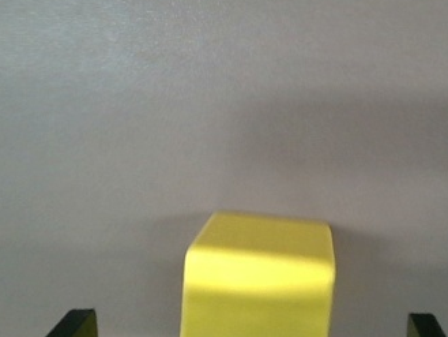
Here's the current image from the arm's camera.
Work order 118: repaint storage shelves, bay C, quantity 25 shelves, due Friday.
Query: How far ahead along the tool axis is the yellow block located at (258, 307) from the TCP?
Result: 0.5 cm
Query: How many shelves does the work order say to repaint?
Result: The work order says to repaint 25 shelves.
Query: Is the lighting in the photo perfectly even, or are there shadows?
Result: The lighting is uneven, with soft shadows on the grey surface.
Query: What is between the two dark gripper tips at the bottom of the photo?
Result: A yellow block is between the two dark gripper tips.
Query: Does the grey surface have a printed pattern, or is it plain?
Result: Plain, with no printed pattern
